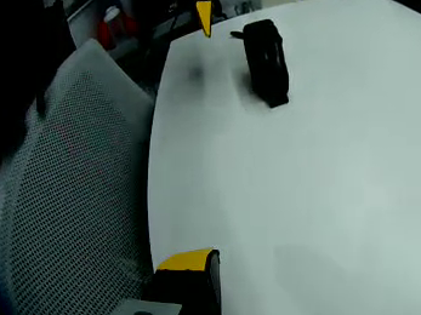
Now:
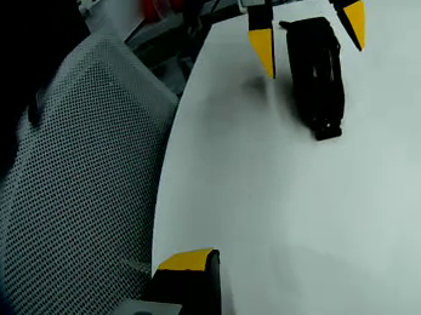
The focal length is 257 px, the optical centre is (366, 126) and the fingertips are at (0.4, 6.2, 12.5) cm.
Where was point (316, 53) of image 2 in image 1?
[266, 44]
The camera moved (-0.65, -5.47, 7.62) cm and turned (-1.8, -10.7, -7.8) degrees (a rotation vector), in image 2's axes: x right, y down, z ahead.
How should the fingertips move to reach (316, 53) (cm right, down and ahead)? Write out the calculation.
Same point in image 1: (266, 44)
Lens distortion: too large to triangulate
Estimated depth: about 22.5 cm
Right of the camera: about -4.6 cm
Down from the camera: about -6.6 cm
Offset = (right, down, depth) - fingertips = (-4.6, -6.6, 22.5) - (0.4, 6.2, 12.5) = (-5.0, -12.8, 10.0) cm
Would the fingertips close on that exact spot? no
